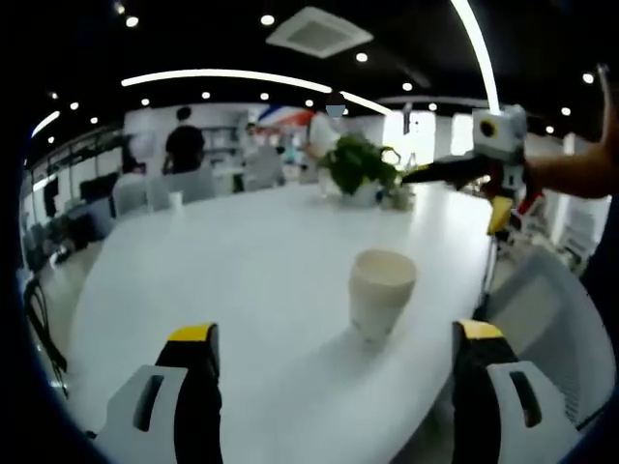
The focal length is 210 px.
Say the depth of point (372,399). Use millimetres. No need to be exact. 164 millimetres
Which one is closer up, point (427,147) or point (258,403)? point (258,403)
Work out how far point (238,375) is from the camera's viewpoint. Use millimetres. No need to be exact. 180 millimetres
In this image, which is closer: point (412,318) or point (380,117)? point (412,318)
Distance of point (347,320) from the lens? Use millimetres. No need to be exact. 282 millimetres
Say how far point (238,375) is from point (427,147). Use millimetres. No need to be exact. 5991 millimetres
